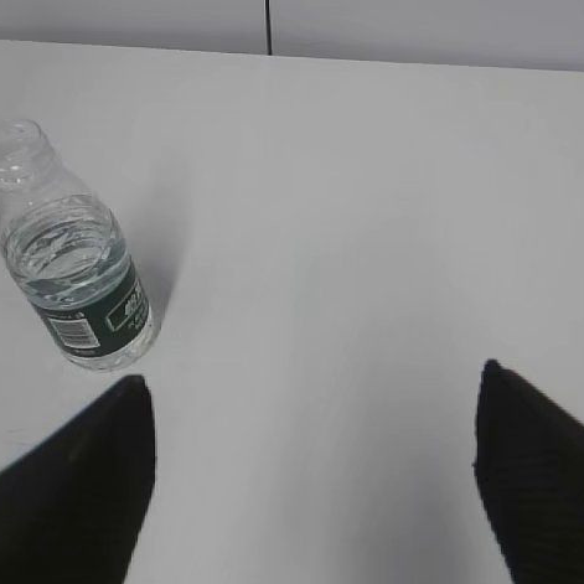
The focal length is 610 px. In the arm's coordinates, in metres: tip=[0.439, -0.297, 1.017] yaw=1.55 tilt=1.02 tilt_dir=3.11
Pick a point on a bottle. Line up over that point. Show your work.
Bottle: at (65, 256)
Spot straight below the gripper: (304, 582)
Offset right in the image ~ -0.123 m
Offset up in the image ~ 0.138 m
Image right, in the arm's axes = (cos(yaw), sin(yaw)) = (cos(1.55), sin(1.55)) = (0.021, 1.000)
Image up, in the arm's axes = (-sin(yaw), cos(yaw)) = (-1.000, 0.021)
Move = offset right * image right + offset up * image up = -0.123 * (0.021, 1.000) + 0.138 * (-1.000, 0.021) = (-0.141, -0.120) m
Target = tip + move = (0.439, -0.297) + (-0.141, -0.120) = (0.298, -0.417) m
Distance to move = sqrt((-0.141)**2 + (-0.120)**2) = 0.185 m
Lined up before moving (within 0.02 m)? 0.185 >= 0.02, so no
